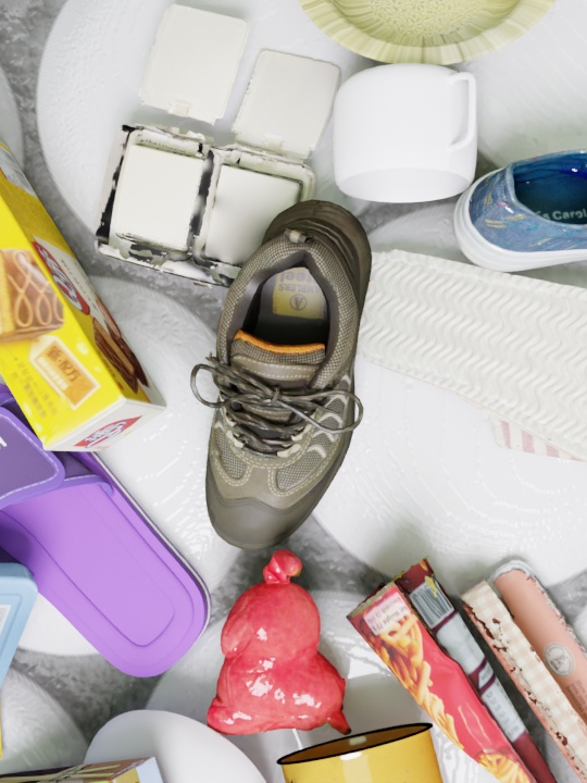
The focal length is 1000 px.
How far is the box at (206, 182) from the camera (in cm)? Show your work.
Edge pixels: (247, 21), (175, 276)
True size parallel to the image plane ≈ 18.3 cm
Size in the image = sqrt((247 - 175)^2 + (276 - 21)^2) = 265 px
Distance = focal length * true size / size in the image = 1000 * 18.3 / 265 = 69.1 cm
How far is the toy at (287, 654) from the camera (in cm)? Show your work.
Edge pixels: (278, 550), (277, 730)
True size parallel to the image plane ≈ 11.7 cm
Size in the image = sqrt((278 - 277)^2 + (730 - 550)^2) = 180 px
Distance = focal length * true size / size in the image = 1000 * 11.7 / 180 = 65.0 cm
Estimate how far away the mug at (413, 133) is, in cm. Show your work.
Edge pixels: (332, 133), (476, 133)
True size parallel to the image plane ≈ 9.3 cm
Size in the image = 476 - 332 = 144 px
Distance = focal length * true size / size in the image = 1000 * 9.3 / 144 = 64.6 cm
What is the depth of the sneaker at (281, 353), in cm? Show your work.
Edge pixels: (288, 207), (268, 547)
True size parallel to the image plane ≈ 21.0 cm
Size in the image = sqrt((288 - 268)^2 + (547 - 207)^2) = 341 px
Distance = focal length * true size / size in the image = 1000 * 21.0 / 341 = 61.6 cm
